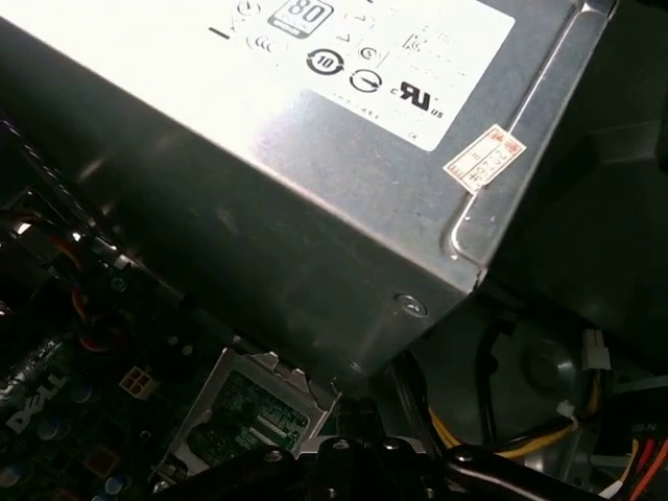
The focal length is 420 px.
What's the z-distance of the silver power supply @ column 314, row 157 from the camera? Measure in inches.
2.6 inches.
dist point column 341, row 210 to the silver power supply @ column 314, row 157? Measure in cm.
1.0 centimeters.
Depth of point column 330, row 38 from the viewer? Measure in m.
0.077 meters.
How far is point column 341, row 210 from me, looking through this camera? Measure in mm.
62 millimeters.
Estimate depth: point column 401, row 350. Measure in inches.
3.7 inches.
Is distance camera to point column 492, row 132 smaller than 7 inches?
Yes.
